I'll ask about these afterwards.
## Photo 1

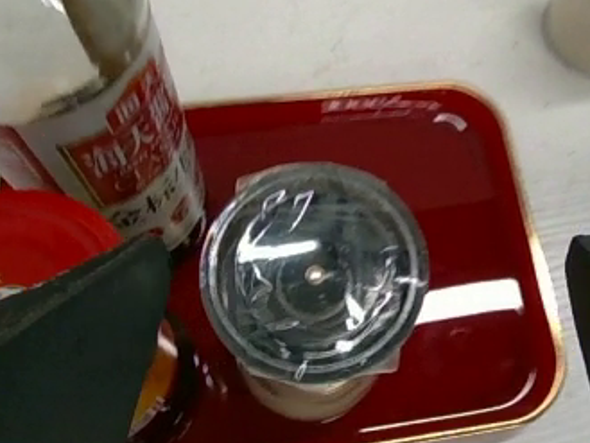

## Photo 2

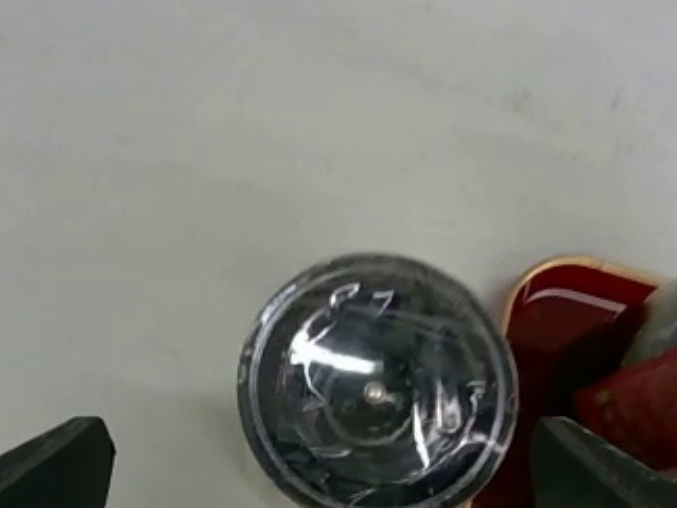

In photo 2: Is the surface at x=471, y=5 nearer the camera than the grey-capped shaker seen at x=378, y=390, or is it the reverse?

grey-capped shaker seen at x=378, y=390

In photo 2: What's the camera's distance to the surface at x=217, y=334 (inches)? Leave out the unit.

12.2

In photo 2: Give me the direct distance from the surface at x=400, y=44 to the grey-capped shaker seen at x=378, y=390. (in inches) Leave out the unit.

8.7

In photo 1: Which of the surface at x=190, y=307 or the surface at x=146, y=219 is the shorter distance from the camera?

surface at x=146, y=219

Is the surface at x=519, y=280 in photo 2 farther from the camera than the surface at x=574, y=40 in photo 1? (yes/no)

No

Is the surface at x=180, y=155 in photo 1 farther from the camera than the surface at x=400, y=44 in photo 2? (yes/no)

No

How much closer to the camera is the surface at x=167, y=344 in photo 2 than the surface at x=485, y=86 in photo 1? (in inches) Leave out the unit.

2.5

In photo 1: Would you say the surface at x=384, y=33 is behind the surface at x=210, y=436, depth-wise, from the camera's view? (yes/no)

Yes

